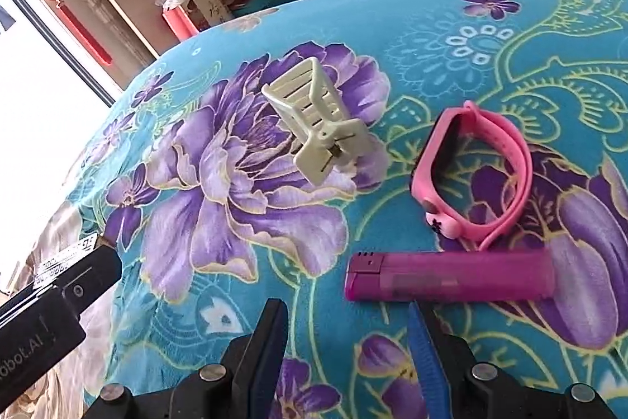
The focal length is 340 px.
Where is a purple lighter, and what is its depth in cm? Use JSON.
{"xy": [492, 276], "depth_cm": 11.2}
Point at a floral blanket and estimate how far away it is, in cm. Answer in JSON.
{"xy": [613, 76], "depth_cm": 13.6}
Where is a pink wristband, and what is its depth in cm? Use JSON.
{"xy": [489, 127], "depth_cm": 13.7}
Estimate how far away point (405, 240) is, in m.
0.14
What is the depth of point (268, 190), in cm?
18.1
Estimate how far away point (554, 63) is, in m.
0.15
